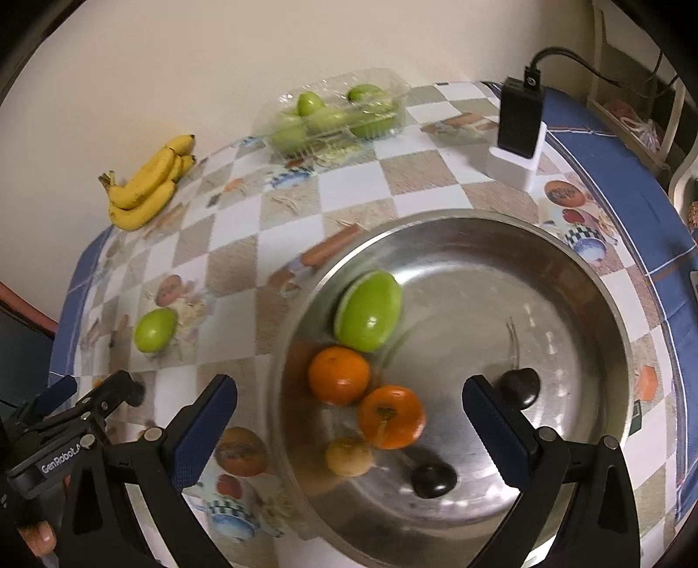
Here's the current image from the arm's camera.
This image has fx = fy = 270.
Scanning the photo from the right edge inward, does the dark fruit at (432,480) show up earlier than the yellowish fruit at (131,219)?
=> yes
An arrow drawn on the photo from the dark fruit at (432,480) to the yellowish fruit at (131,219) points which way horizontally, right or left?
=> left
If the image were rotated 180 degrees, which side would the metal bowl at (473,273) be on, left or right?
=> left
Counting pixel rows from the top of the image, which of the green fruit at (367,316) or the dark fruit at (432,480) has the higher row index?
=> the dark fruit
